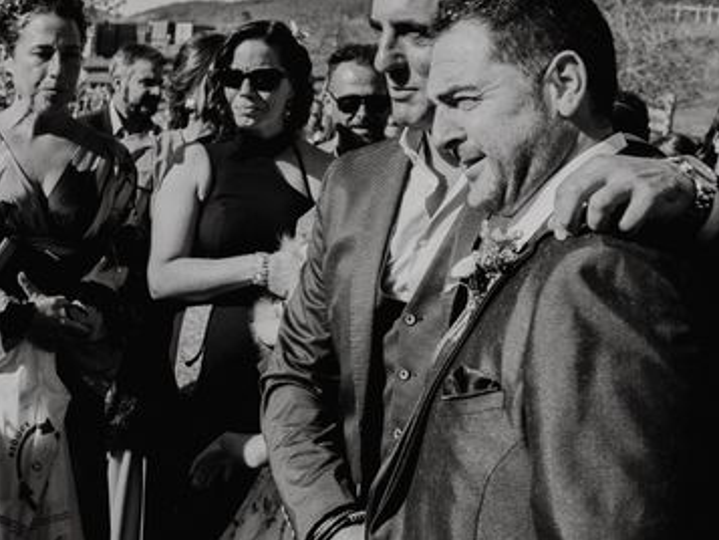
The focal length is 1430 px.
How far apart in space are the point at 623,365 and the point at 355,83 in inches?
179

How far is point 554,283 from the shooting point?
222 centimetres

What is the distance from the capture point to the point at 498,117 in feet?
8.23

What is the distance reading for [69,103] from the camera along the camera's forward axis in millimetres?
5506

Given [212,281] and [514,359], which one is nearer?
[514,359]

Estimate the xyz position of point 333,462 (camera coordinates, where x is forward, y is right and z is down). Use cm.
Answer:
(331, -6, 44)

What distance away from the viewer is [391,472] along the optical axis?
2660 mm

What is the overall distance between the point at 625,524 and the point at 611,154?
0.70 meters

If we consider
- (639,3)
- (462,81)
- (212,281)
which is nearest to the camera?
(462,81)

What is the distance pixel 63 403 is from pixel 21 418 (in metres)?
0.16

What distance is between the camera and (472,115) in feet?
8.34

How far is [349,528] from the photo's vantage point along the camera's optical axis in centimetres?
308

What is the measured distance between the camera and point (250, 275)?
476cm

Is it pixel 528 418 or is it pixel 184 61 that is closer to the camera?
pixel 528 418

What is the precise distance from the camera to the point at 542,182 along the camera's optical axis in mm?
2512

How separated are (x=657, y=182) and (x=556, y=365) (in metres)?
0.35

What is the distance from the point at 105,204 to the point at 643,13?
143 ft

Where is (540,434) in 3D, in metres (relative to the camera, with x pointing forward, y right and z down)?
(2.17, 0.28, 0.25)

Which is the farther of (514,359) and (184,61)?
(184,61)

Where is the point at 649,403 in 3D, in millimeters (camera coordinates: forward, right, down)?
(2117, 434, 201)

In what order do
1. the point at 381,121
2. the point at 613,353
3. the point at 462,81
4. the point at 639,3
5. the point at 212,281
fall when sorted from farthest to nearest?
the point at 639,3 > the point at 381,121 > the point at 212,281 > the point at 462,81 > the point at 613,353

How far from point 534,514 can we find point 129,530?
141 inches

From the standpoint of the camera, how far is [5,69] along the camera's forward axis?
17.9 ft
